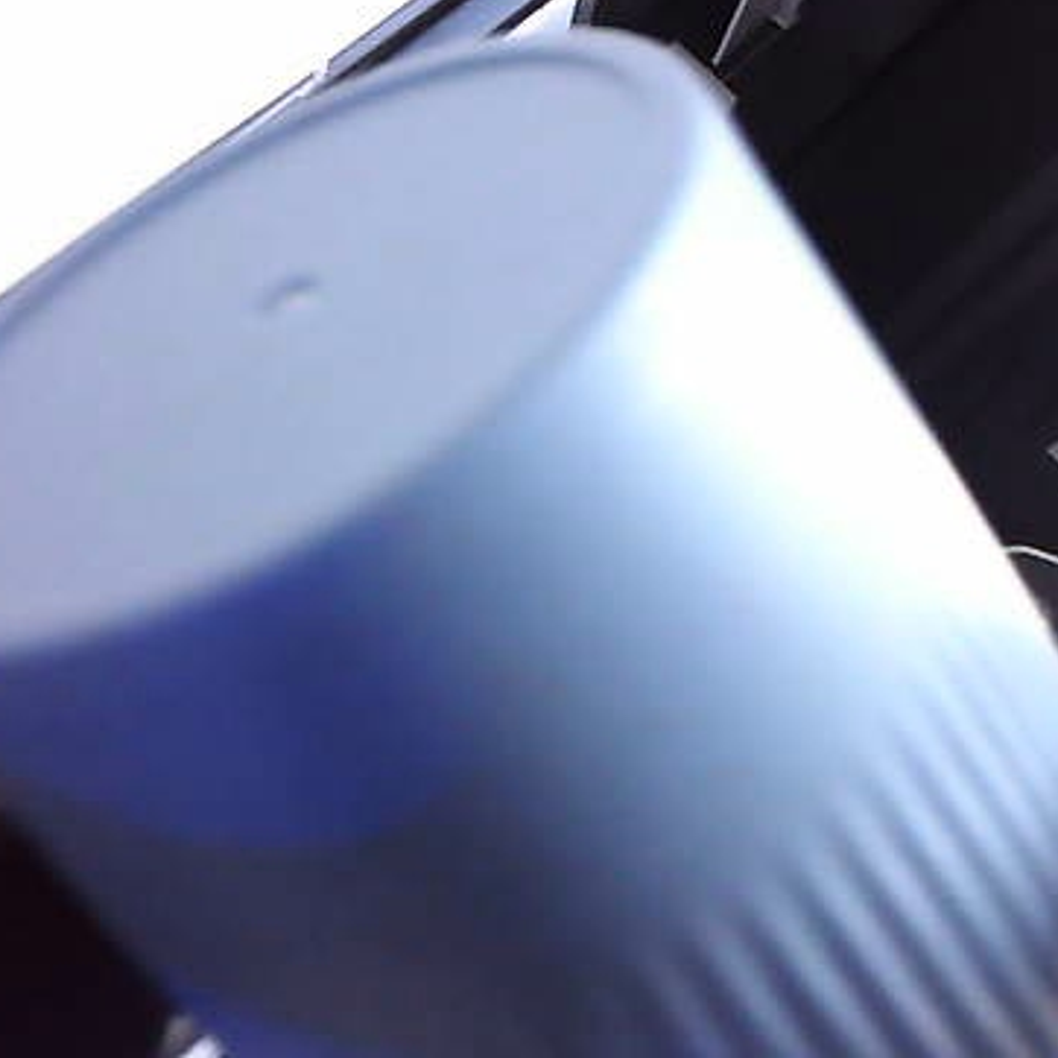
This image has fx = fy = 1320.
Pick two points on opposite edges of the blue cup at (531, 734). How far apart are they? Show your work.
Real size ≈ 5.9 cm
Endpoints: (152, 970), (954, 472)
Size in pixels = √((954 − 152)² + (970 − 472)²) = 944 px
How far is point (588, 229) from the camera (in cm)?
7.4
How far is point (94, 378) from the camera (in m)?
0.080
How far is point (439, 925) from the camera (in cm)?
7.3
